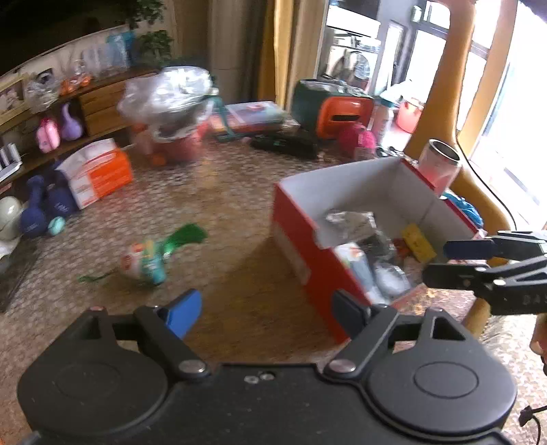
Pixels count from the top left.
The red cardboard box at column 301, row 240 or the spot at column 312, row 399, farther from camera? Use a full sentence.
Seen from the camera, of the red cardboard box at column 301, row 240 and the spot at column 312, row 399 the further one is the red cardboard box at column 301, row 240.

how far between the red cardboard box at column 301, row 240 and the spot at column 175, row 143
Use a full sentence.
Going straight from the red cardboard box at column 301, row 240 to the spot at column 175, row 143 covers 35.0 cm.

What's the depth of the spot at column 296, row 290 in this frame? Use a full sentence.
Along the camera's viewing axis, the spot at column 296, row 290 is 35.4 cm out.

Is the spot at column 175, row 143 or the spot at column 247, row 14 the nearer one? Use a full sentence.
Between the spot at column 175, row 143 and the spot at column 247, row 14, the lens is nearest to the spot at column 175, row 143.

Give me the range from the camera to the spot at column 125, row 55. Use a full sentence.
From the viewpoint of this photo, the spot at column 125, row 55 is 113.1 cm away.

What's the camera's distance to the spot at column 372, row 40? Use a full sentence.
The camera sees the spot at column 372, row 40 at a depth of 157.4 cm.

How far off is the spot at column 281, row 169 from whoever took this picture? Use a full sentence.
From the lens, the spot at column 281, row 169 is about 54.2 cm away.

